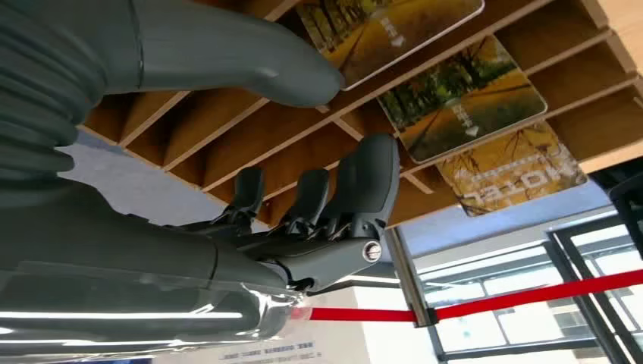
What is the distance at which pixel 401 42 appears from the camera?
114 mm

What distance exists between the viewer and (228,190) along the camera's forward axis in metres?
0.192

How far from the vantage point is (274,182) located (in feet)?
0.619

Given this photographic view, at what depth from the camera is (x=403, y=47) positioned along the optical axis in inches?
4.51
